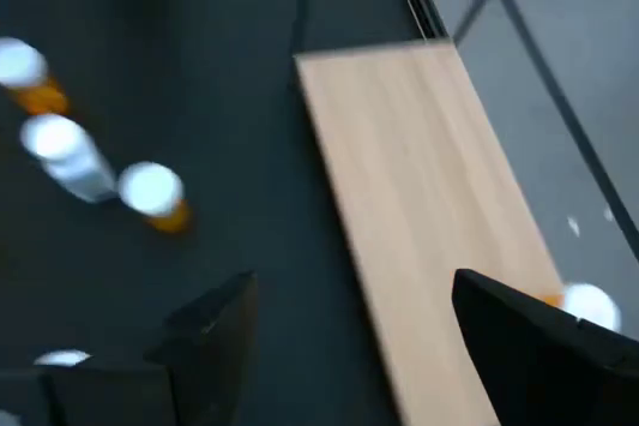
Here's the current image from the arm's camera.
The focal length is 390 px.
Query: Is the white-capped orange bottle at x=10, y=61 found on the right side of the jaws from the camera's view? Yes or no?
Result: no
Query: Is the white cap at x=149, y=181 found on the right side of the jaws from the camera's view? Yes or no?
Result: no
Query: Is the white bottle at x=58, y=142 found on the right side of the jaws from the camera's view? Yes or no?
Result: no
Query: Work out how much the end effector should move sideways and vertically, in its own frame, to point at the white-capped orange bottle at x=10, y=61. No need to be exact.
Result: 30 centimeters left and 7 centimeters up
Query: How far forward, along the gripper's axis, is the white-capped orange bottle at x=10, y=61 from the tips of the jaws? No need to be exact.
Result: ~29 centimeters
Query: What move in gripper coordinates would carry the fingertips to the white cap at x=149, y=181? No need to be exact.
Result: 16 centimeters left, 3 centimeters down and 23 centimeters forward
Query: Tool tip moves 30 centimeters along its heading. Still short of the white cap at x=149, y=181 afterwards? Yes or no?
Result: no
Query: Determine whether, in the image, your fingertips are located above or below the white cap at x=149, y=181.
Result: below
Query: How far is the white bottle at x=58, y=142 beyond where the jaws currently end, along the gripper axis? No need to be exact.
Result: ~22 centimeters
